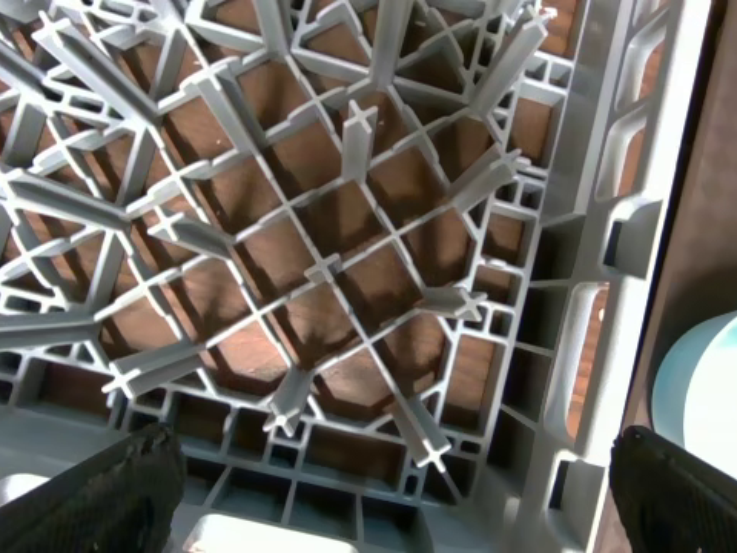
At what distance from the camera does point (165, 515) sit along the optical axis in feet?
0.315

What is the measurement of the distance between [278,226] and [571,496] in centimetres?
18.0

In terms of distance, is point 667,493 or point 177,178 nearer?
point 667,493

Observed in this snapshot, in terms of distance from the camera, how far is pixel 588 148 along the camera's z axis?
0.217m

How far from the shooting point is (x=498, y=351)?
25.7 cm

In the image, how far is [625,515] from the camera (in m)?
0.087

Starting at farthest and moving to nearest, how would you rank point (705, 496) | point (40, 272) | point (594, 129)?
point (40, 272) > point (594, 129) > point (705, 496)

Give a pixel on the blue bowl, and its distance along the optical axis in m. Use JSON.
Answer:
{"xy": [711, 369], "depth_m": 0.211}

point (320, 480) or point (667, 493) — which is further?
point (320, 480)

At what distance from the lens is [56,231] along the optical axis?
0.255 metres

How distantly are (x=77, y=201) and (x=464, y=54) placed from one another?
0.645ft

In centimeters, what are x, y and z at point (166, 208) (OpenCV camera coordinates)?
(-9.9, -3.4, 25.1)

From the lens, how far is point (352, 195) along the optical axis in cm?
26.0

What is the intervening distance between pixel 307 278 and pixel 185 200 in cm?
7.3

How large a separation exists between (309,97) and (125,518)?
21.1 centimetres

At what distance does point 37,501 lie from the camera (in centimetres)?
6.8

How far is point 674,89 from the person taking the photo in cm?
17.0

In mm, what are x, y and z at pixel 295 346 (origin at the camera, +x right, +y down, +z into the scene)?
(-37, 36, 259)
